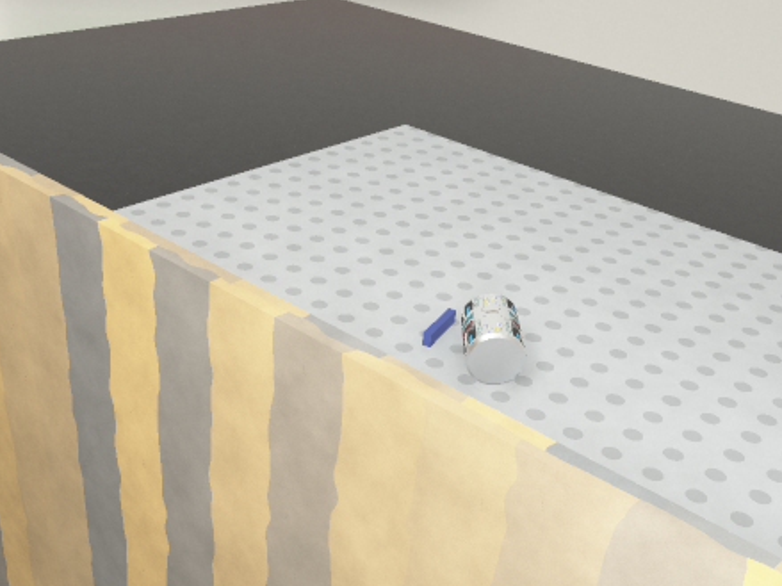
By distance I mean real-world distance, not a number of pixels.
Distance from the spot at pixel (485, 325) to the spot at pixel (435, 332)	3.9 inches
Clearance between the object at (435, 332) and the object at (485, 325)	1.0 inches
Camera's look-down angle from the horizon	28 degrees
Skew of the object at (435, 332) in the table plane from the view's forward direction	25 degrees
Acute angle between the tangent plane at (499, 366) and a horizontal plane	90 degrees
